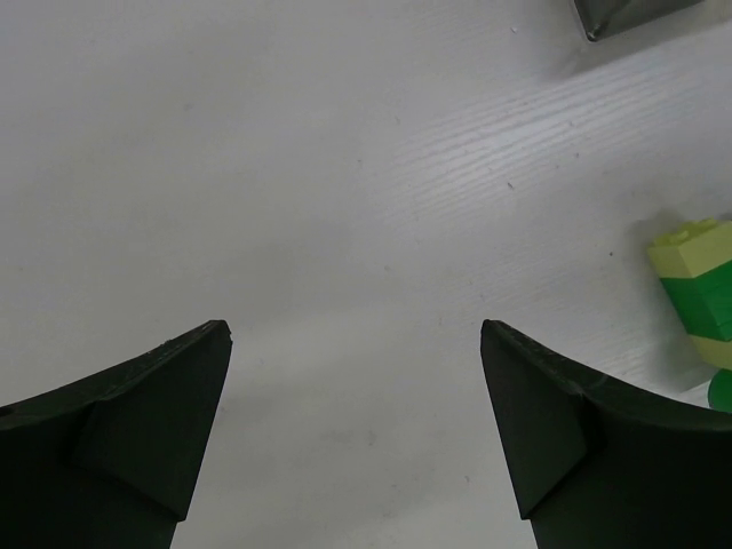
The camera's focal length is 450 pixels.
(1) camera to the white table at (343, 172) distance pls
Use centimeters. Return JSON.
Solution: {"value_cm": 27.8}
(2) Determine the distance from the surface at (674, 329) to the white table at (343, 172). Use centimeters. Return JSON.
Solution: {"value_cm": 22.2}
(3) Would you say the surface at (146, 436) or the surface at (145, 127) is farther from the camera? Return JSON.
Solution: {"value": "surface at (145, 127)"}
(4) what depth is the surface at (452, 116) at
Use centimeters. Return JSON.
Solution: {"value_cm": 27.2}
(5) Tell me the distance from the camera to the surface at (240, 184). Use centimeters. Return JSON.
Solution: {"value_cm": 28.2}
